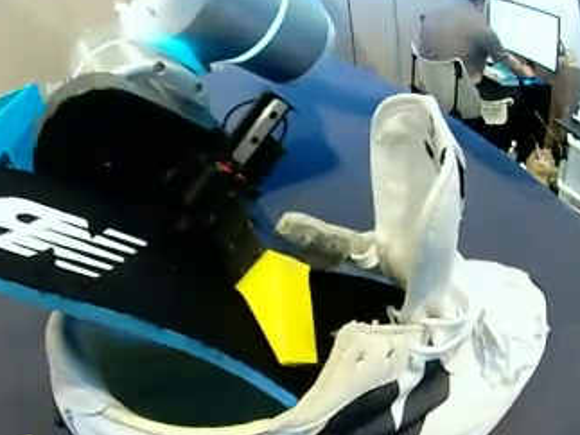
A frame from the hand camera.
Checking: how far is the shoe seen at (451, 308) from the insole seen at (58, 245)? I need it in centimeters. Roughly is fine. Just the number.
15

How far is the shoe seen at (451, 308) from me, looking through this camera? I need it in centimeters. Roughly is fine. Just the number.
15

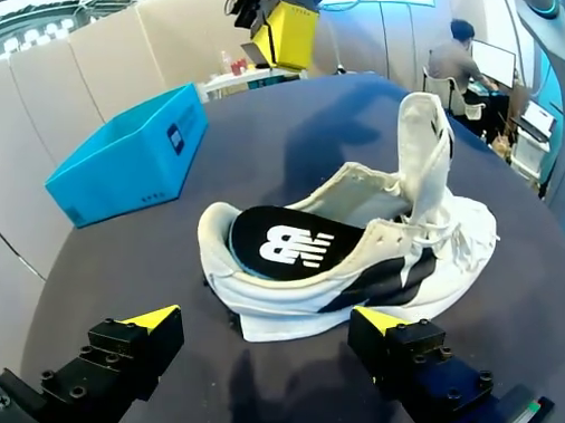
Checking: how far is the shoe seen at (360, 250) from the tabletop seen at (304, 133)? I need it in centimeters. Roughly is fine. Just the number.
39

How far is the tabletop seen at (304, 133) from me, looking through this camera? I need it in centimeters. Roughly is fine. Just the number.
47

